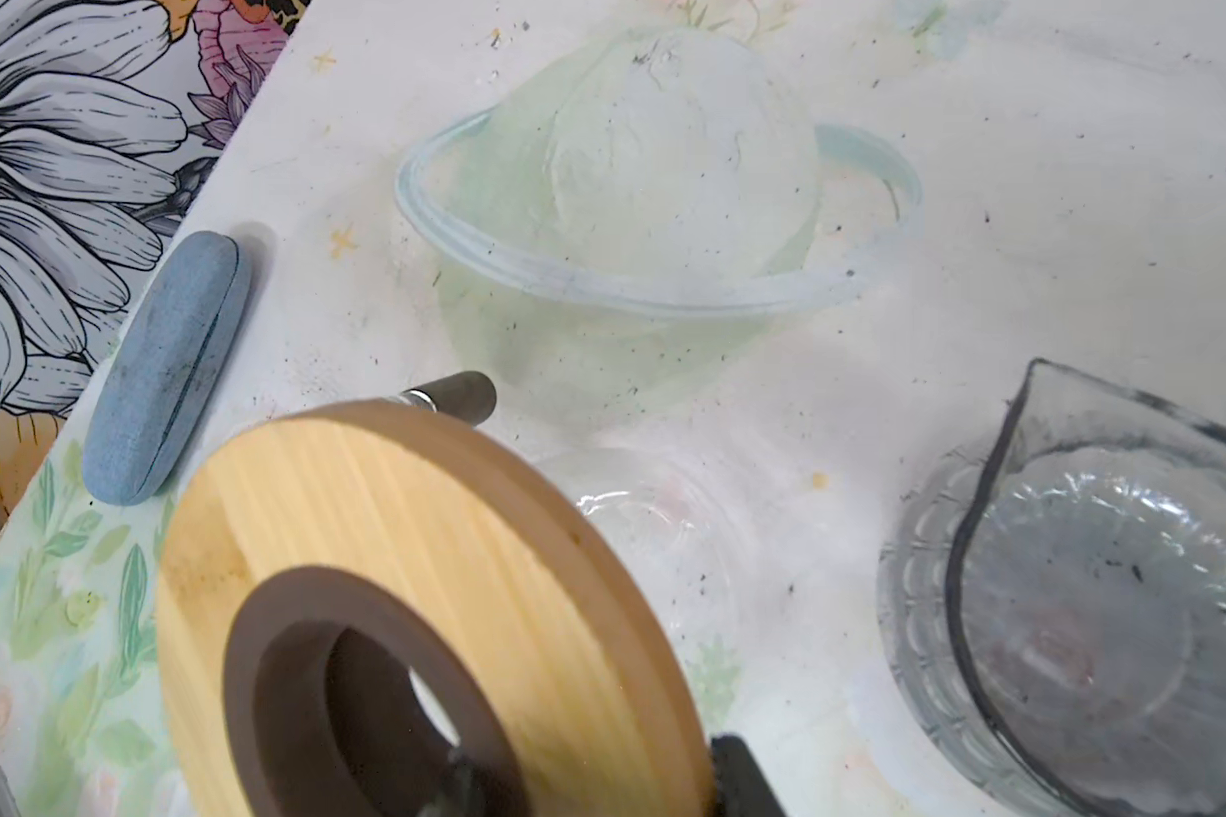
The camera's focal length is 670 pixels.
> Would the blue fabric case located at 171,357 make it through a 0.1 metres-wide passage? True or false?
True
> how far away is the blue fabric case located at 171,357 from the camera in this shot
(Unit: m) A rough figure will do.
0.38
